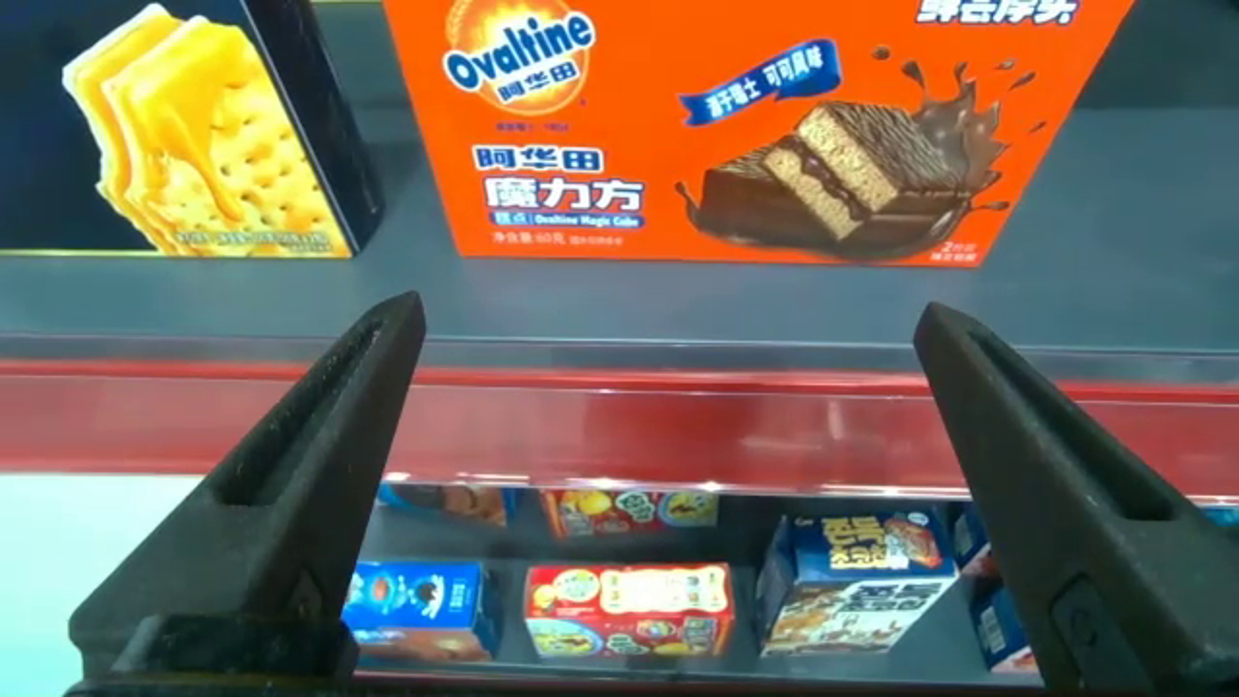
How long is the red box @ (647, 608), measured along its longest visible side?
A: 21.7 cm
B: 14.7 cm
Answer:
B
